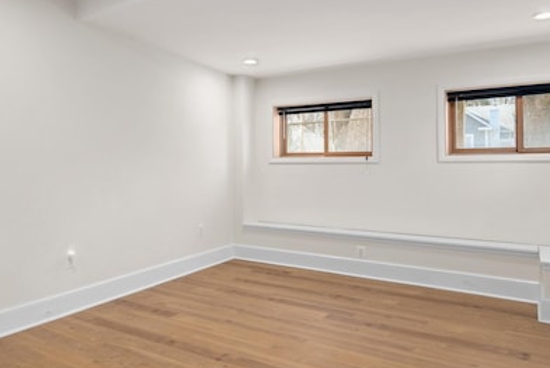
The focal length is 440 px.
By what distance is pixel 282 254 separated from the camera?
5.33 metres

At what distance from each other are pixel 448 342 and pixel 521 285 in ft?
4.86

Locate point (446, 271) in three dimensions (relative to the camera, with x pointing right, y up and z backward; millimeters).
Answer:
(1637, -859, -4535)

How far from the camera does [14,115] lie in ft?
9.47

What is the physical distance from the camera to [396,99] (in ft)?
16.4

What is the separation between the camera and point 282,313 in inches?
141

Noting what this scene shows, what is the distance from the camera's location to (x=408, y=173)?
496 cm

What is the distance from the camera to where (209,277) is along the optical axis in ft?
15.2

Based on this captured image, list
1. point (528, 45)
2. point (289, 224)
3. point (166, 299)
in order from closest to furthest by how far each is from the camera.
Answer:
point (166, 299), point (528, 45), point (289, 224)

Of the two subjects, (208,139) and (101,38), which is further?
(208,139)

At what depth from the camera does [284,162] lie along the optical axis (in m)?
5.62

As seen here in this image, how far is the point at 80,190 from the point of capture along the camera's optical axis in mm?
3431

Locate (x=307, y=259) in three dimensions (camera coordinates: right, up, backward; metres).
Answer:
(0.36, -0.88, -5.18)

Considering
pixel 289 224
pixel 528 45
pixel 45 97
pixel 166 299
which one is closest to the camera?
pixel 45 97

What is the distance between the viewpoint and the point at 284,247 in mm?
5346

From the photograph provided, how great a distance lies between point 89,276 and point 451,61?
13.4 ft

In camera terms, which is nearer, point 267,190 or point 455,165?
point 455,165

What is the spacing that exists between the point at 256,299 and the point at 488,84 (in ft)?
10.0

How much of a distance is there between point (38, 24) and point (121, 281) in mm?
2232

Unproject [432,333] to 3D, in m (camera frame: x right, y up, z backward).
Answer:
(1.10, -1.07, -3.30)

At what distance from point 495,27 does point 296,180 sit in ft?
8.34

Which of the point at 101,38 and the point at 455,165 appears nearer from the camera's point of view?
the point at 101,38

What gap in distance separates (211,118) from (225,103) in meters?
0.37
